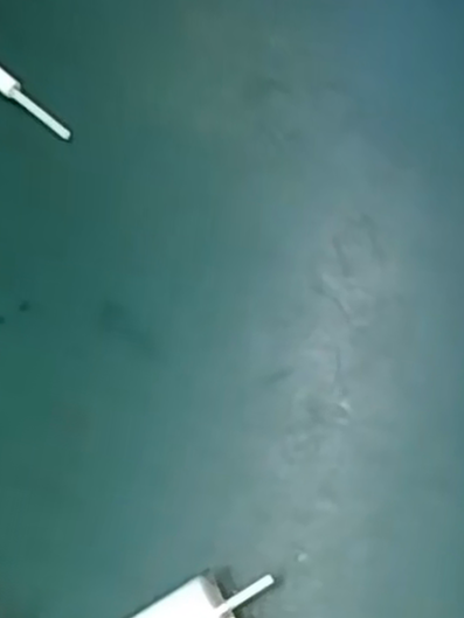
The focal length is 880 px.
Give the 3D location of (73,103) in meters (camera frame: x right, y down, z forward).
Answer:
(-0.044, -0.057, 0.261)

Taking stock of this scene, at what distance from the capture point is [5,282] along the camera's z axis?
9.83 inches

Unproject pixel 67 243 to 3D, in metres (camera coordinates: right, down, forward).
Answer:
(-0.044, -0.017, 0.249)

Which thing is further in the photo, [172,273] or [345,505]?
[172,273]

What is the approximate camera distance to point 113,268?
0.800ft

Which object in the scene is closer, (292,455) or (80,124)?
(292,455)

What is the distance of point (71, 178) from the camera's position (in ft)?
0.835

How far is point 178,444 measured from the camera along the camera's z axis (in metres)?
0.227

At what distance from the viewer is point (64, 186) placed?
254 mm

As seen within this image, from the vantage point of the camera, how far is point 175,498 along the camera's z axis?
0.223 m

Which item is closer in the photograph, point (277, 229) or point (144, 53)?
point (277, 229)

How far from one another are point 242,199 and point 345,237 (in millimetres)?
31

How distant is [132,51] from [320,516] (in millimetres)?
143

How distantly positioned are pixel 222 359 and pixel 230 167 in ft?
0.177

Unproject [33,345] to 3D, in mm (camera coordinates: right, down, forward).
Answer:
(-53, 10, 242)

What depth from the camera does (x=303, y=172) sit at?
242mm

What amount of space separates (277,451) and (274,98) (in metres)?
0.099

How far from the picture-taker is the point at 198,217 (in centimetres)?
24.4

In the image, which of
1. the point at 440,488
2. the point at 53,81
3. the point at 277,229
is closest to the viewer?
the point at 440,488

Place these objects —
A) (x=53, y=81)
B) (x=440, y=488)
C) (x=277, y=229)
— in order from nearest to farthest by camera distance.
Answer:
(x=440, y=488) < (x=277, y=229) < (x=53, y=81)

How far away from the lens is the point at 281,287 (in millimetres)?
233

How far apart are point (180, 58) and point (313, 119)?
0.143ft
